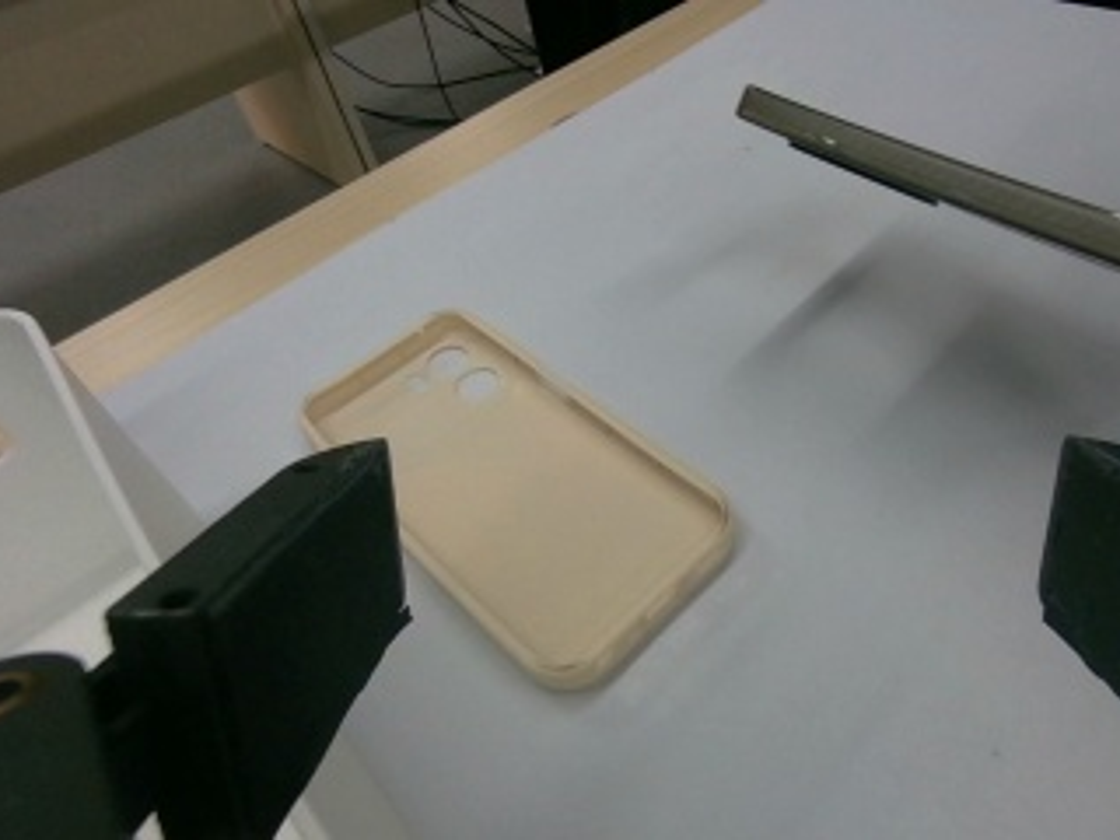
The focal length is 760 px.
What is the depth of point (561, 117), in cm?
50.5
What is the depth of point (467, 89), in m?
2.035
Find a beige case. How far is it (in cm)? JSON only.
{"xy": [565, 530], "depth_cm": 25.3}
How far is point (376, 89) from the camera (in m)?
2.098
